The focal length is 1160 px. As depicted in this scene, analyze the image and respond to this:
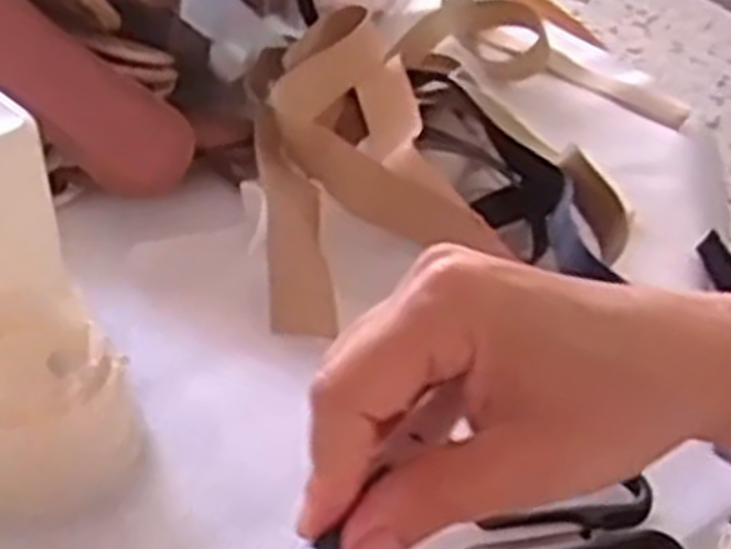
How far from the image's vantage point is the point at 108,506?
43.2cm

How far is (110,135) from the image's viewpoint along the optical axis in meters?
0.570

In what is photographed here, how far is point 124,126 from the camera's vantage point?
568 mm

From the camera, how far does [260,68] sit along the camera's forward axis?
61.1cm

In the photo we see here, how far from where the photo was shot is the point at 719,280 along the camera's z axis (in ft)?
1.915

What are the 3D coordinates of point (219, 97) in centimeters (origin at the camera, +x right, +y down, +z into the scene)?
(-8.2, -9.9, 64.7)

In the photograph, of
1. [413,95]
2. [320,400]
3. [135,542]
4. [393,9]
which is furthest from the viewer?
[393,9]

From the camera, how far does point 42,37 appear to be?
1.894ft

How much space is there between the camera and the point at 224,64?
655 mm

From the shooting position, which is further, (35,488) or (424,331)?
(35,488)

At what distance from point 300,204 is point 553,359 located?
262 millimetres

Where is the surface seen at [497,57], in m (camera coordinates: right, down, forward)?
(0.082, -0.135, 0.738)

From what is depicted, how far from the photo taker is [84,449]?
16.89 inches

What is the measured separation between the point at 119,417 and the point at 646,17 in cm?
182.1

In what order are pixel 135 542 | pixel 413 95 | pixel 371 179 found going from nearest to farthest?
pixel 135 542, pixel 371 179, pixel 413 95

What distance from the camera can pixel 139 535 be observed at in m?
0.427

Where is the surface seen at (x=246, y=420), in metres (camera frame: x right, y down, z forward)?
(-0.050, 0.061, 0.480)

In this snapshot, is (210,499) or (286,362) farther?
(286,362)

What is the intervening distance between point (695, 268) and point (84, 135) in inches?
12.31

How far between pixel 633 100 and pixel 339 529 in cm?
46.7

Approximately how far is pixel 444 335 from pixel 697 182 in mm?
396

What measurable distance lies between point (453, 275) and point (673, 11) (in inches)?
78.03

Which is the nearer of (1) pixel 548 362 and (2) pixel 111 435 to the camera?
(1) pixel 548 362
